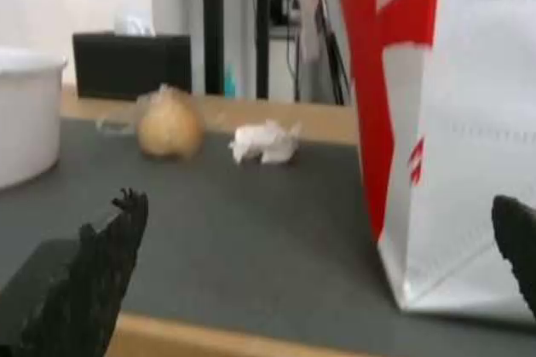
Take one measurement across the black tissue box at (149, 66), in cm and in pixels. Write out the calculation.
Physical size ≈ 22.8 cm
Edge pixels: (75, 66), (190, 66)
Size in pixels = 190 − 75 = 115 px
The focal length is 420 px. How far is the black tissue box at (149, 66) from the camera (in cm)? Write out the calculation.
Depth = focal length × physical size / size in pixels = 420 × 22.8 / 115 = 83.3 cm
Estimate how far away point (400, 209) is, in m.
0.291
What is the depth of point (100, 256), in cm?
9.8
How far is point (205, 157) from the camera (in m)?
0.559
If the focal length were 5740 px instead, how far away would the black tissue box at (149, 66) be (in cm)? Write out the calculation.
Depth = focal length × physical size / size in pixels = 5740 × 22.8 / 115 = 1138.0 cm
